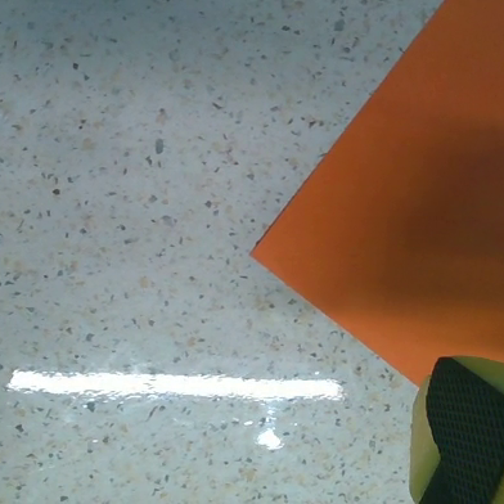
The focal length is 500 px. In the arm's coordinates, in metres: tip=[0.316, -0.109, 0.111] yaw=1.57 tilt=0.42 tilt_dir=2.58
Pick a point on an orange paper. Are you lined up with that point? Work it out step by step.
Orange paper: at (436, 233)
Where the gripper would land: (128, 255)
Gap right in the picture ≈ 0.133 m
Gap up in the picture ≈ 0.003 m
Picture right, in the arm's axes = (cos(yaw), sin(yaw)) = (cos(1.57), sin(1.57)) = (0.001, 1.000)
Picture up, in the arm's axes = (-sin(yaw), cos(yaw)) = (-1.000, 0.001)
Move = gap right × picture right + gap up × picture up = 0.133 × (0.001, 1.000) + 0.003 × (-1.000, 0.001) = (-0.003, 0.133) m
Target = tip + move = (0.316, -0.109) + (-0.003, 0.133) = (0.313, 0.024) m
Distance to move = √((-0.003)² + 0.133²) = 0.133 m
Lined up (within 0.02 m)? 0.133 ≥ 0.02, so no
